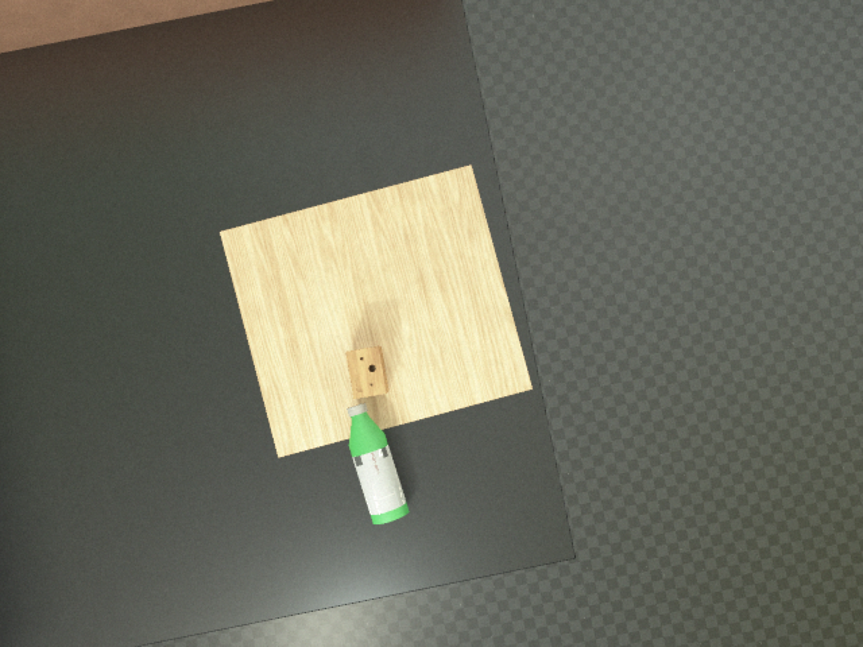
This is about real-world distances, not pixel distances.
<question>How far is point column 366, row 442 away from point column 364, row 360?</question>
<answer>12.3 centimeters</answer>
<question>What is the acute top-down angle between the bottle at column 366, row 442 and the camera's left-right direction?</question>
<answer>72°</answer>
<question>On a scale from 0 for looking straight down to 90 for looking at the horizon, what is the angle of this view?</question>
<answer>2°</answer>
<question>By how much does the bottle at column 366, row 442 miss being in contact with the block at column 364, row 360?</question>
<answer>1.0 centimeters</answer>
